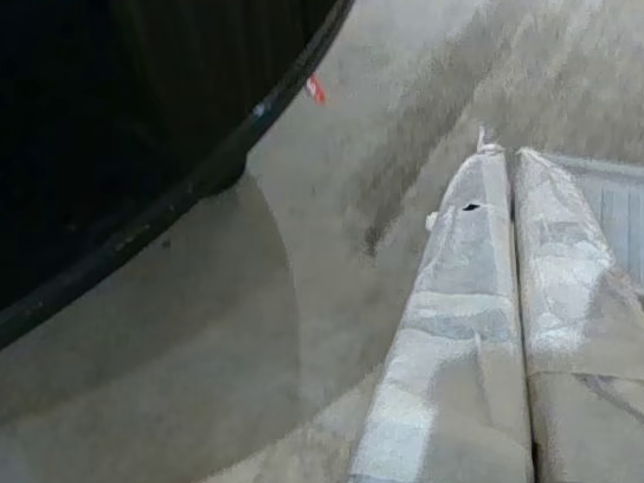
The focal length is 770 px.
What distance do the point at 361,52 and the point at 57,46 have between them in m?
0.67

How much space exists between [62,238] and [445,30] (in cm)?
84.1

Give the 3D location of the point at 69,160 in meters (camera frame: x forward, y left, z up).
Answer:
(0.401, 0.123, 0.040)

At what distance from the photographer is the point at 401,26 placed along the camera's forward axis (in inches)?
43.47

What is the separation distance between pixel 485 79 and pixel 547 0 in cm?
21.1

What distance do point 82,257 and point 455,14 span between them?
0.88 meters

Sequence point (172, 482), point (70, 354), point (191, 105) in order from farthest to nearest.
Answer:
point (70, 354), point (172, 482), point (191, 105)

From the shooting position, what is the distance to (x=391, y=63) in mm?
1058

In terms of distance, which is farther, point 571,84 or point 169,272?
point 571,84

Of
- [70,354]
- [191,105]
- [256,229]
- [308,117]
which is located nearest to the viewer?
[191,105]

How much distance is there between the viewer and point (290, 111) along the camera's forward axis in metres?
1.01

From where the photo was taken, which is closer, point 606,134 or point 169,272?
point 169,272

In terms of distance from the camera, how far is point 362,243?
2.911ft

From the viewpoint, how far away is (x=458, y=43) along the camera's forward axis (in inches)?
42.41

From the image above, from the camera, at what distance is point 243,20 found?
0.46 m

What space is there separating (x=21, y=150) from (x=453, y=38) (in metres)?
0.80

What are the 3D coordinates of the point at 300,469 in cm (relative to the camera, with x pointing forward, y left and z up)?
(74.5, 1.8, -21.7)

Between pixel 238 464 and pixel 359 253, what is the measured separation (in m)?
0.26

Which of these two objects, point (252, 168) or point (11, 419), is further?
point (252, 168)

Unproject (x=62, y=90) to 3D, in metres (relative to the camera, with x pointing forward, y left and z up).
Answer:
(0.432, 0.137, 0.081)

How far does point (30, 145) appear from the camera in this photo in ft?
1.34

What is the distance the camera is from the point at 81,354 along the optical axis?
835 millimetres

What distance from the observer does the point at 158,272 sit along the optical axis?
0.89 meters
